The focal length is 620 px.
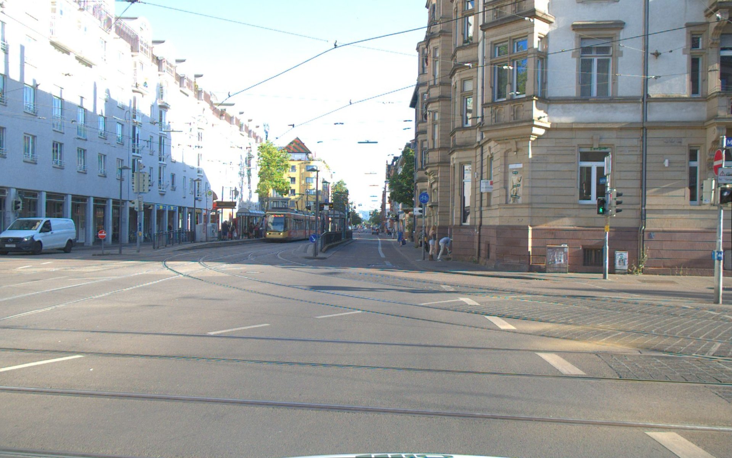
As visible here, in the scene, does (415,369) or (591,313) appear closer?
(415,369)

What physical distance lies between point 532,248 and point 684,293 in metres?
7.63

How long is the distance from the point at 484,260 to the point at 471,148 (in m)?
5.86

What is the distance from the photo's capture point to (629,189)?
77.4 ft

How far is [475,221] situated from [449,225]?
2.57 m

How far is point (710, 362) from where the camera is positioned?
744 centimetres

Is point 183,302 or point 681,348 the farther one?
point 183,302

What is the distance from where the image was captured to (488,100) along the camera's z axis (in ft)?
81.5

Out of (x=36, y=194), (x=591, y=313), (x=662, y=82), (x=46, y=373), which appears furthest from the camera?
(x=36, y=194)

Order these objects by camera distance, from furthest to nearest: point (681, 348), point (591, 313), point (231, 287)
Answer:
point (231, 287), point (591, 313), point (681, 348)

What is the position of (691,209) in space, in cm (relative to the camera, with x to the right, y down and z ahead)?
(1199, -56, 2313)

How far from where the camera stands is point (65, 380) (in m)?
6.05

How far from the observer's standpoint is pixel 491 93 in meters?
24.8

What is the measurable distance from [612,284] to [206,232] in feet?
115

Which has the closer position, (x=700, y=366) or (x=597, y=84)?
(x=700, y=366)

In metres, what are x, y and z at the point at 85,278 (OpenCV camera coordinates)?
(-7.75, 1.35, 16.62)

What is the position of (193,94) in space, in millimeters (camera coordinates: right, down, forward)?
(-20202, -14107, 69597)

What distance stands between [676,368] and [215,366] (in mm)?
5228

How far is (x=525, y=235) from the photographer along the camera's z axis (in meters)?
24.0

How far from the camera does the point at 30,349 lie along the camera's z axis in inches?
291

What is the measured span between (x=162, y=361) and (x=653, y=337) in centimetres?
691

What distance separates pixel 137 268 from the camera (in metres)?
21.0

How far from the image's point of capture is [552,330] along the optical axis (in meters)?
9.61
